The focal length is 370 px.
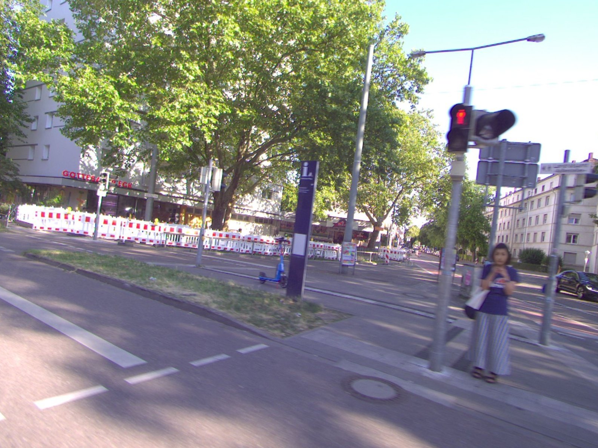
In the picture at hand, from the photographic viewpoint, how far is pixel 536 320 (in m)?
9.62

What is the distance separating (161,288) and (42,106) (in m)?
36.8

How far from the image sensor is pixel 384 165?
18.8 meters

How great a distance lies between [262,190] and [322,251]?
58.1 ft

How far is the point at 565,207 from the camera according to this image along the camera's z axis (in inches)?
2261

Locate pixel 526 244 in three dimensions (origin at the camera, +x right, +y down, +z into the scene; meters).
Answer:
(43.78, 3.76, 69.72)

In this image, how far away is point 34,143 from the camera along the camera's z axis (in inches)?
1407

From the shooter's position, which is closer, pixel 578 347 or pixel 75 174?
pixel 578 347

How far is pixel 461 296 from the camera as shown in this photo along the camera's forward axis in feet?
37.5

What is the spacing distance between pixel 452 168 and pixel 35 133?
41877 mm

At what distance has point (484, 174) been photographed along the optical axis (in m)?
10.0

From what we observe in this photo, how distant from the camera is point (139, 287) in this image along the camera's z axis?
24.3 feet

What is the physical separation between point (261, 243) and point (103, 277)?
13.8 metres

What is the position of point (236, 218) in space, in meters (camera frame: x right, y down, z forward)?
(-7.59, -0.60, 44.95)

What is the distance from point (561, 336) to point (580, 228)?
6149cm

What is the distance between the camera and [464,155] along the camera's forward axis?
435 cm

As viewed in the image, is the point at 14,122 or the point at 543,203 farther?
the point at 543,203

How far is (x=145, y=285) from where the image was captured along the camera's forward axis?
7.61 meters

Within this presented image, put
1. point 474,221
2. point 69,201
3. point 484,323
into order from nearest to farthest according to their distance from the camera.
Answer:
point 484,323
point 69,201
point 474,221

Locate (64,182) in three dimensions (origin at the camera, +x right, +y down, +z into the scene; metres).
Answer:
(-17.22, -2.95, 27.74)

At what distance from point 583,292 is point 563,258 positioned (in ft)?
155

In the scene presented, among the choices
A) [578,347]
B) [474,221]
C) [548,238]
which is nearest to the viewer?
[578,347]
